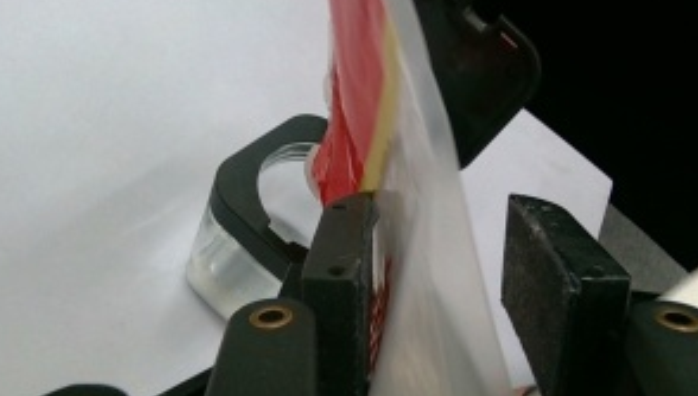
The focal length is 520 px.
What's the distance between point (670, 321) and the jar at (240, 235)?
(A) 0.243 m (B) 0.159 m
B
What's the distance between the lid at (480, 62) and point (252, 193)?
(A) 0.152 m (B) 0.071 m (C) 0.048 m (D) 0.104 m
D
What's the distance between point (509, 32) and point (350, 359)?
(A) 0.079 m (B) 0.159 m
B
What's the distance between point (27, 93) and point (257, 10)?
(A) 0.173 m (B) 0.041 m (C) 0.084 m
A
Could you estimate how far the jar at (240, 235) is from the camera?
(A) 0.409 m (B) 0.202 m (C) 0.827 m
B
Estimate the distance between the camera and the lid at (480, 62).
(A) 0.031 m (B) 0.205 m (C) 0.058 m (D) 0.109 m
B
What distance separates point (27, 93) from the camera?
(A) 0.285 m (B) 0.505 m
A
